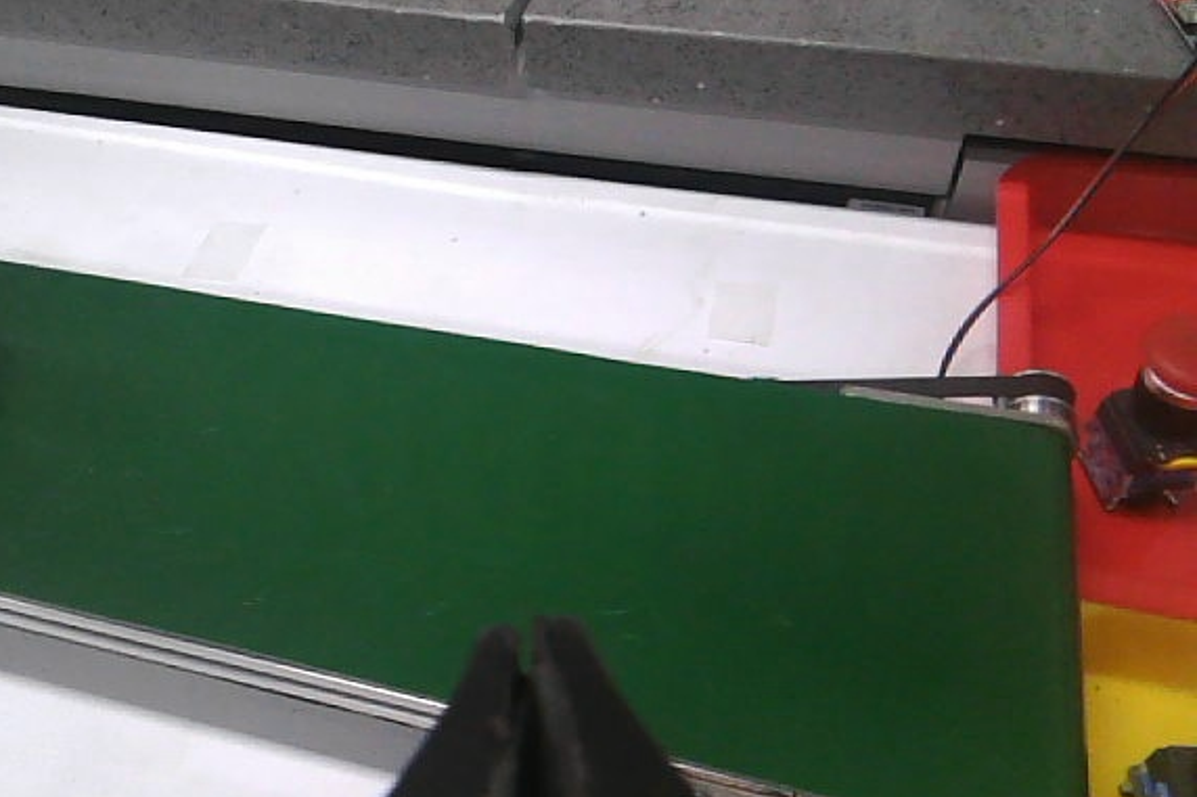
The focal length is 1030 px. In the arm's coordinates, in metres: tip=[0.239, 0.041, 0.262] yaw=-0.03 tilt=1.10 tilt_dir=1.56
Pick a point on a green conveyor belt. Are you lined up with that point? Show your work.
Green conveyor belt: at (817, 582)
Going straight down, the gripper lands: below the picture
Error right in the picture ≈ 0.077 m
Error up in the picture ≈ 0.125 m
Picture right, in the arm's axes = (cos(yaw), sin(yaw)) = (cos(-0.03), sin(-0.03)) = (1.000, -0.030)
Picture up, in the arm's axes = (-sin(yaw), cos(yaw)) = (0.030, 1.000)
Move = error right * picture right + error up * picture up = 0.077 * (1.000, -0.030) + 0.125 * (0.030, 1.000) = (0.081, 0.123) m
New position = tip + move = (0.239, 0.041) + (0.081, 0.123) = (0.320, 0.164) m
Length of the move = sqrt(0.081^2 + 0.123^2) = 0.147 m
Lined up (within 0.02 m)? 0.147 >= 0.02, so no
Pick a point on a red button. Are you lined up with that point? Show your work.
Red button: at (1170, 342)
Going straight down, the gripper lands: below the picture
Error right in the picture ≈ 0.217 m
Error up in the picture ≈ 0.212 m
Picture right, in the arm's axes = (cos(yaw), sin(yaw)) = (cos(-0.03), sin(-0.03)) = (1.000, -0.030)
Picture up, in the arm's axes = (-sin(yaw), cos(yaw)) = (0.030, 1.000)
Move = error right * picture right + error up * picture up = 0.217 * (1.000, -0.030) + 0.212 * (0.030, 1.000) = (0.223, 0.205) m
New position = tip + move = (0.239, 0.041) + (0.223, 0.205) = (0.462, 0.246) m
Length of the move = sqrt(0.223^2 + 0.205^2) = 0.303 m
Lined up (within 0.02 m)? 0.303 >= 0.02, so no
